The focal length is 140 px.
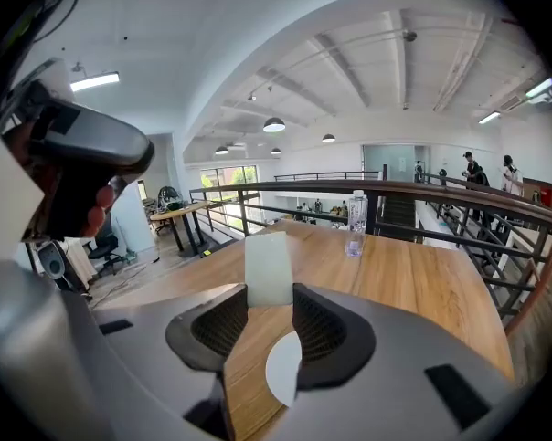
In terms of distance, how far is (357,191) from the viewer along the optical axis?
1.319 ft

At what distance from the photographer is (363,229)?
1.363ft

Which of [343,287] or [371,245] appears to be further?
[371,245]

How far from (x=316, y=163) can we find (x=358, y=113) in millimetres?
2766

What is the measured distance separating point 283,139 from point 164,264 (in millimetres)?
7114

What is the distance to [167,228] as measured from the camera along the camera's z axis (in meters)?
3.346

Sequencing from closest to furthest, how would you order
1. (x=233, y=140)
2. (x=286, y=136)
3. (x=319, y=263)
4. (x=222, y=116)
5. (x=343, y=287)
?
(x=343, y=287) → (x=319, y=263) → (x=222, y=116) → (x=233, y=140) → (x=286, y=136)

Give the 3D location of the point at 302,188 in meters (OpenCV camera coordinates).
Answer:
(0.175, -0.214, 0.903)

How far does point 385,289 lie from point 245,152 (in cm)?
658.8

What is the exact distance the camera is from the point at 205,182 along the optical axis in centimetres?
572.8

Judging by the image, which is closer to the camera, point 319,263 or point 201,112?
point 319,263

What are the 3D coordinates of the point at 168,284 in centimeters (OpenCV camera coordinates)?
(-36.6, 22.1, 37.6)

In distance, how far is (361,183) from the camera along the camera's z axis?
0.656 m

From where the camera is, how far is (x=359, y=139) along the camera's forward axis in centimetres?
453.7

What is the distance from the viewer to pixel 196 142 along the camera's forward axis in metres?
4.533

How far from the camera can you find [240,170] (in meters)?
6.527

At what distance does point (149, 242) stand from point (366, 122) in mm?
7724
